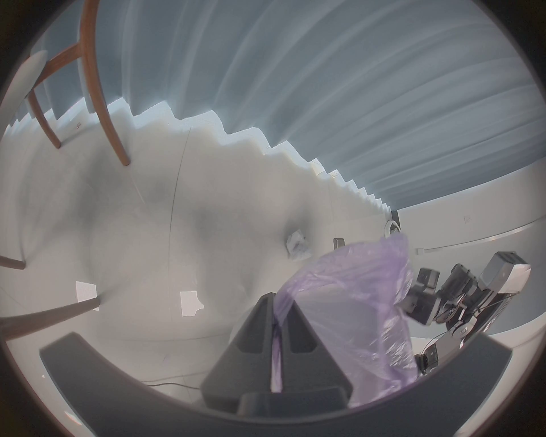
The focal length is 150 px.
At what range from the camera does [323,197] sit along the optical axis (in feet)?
2.648

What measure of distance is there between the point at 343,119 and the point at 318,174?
359mm

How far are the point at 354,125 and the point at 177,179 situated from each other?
0.692 m

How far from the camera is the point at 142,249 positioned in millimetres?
325

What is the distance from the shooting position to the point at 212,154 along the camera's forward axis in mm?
501

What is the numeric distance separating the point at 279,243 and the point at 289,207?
0.171m

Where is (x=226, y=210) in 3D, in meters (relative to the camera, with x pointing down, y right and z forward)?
(-0.028, -0.163, 0.495)

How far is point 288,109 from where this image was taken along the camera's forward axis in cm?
47.9

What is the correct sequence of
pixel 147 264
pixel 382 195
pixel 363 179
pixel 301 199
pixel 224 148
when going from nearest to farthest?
1. pixel 147 264
2. pixel 224 148
3. pixel 301 199
4. pixel 363 179
5. pixel 382 195

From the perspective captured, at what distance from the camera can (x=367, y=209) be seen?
3.754 ft

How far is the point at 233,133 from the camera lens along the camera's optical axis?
57.0cm

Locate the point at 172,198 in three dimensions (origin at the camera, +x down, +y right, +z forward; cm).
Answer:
(-6.3, -31.5, 40.0)

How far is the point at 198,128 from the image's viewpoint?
0.483 meters

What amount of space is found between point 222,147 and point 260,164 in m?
0.174

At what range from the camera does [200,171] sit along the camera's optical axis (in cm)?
46.7

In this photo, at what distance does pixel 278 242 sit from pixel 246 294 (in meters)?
0.231

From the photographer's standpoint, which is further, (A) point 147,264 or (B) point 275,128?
(B) point 275,128

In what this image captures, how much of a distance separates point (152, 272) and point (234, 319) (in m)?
0.293

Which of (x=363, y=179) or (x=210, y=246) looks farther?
(x=363, y=179)

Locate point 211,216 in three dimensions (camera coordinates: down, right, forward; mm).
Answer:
(-6, -204, 461)

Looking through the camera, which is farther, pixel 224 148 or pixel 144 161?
pixel 224 148

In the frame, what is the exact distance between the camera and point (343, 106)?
0.464 meters

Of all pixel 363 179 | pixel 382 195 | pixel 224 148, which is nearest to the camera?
pixel 224 148
